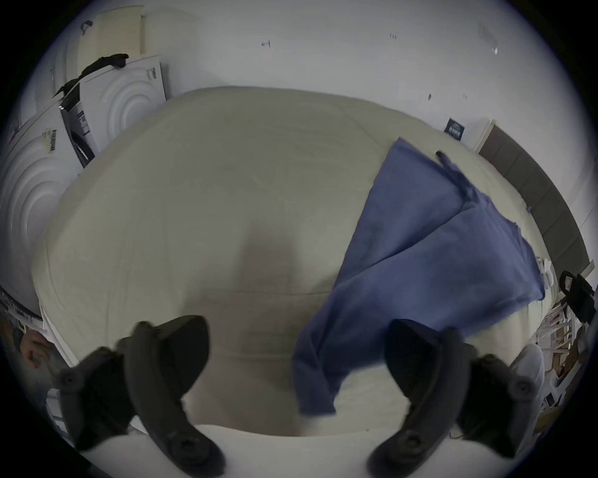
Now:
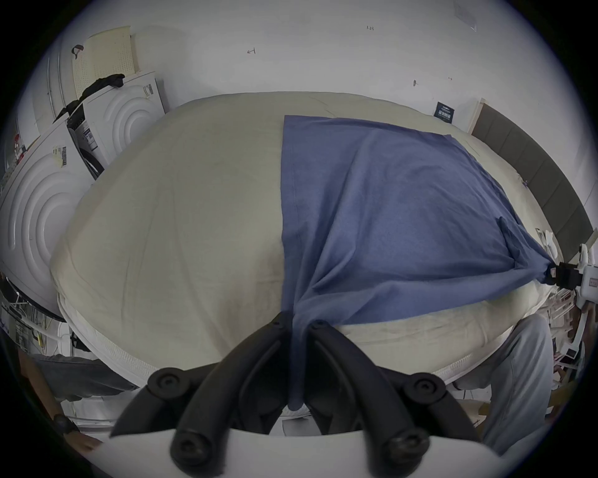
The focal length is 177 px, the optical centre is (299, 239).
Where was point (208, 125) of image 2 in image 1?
[213, 119]
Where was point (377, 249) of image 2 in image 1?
[427, 305]
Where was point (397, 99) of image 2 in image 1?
[410, 110]
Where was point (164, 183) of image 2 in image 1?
[155, 189]
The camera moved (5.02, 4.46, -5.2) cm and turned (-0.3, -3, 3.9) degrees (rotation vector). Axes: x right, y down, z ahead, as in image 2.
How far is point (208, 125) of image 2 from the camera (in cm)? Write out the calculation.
Match in image 1: (213, 119)
Lens distortion: too large to triangulate
Depth by eye ≈ 40.1 cm
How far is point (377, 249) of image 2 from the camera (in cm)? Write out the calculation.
Match in image 1: (427, 305)
Lens distortion: too large to triangulate
Depth by eye ≈ 18.2 cm
